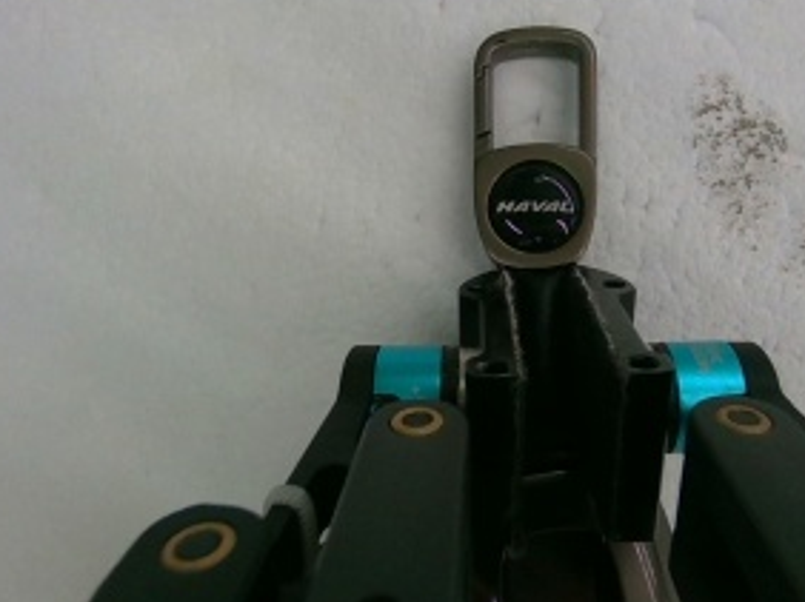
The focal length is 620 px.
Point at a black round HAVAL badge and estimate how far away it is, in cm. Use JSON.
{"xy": [538, 192], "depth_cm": 8.8}
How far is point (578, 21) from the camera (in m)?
0.11
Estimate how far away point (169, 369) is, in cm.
11.0
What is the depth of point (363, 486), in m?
0.06
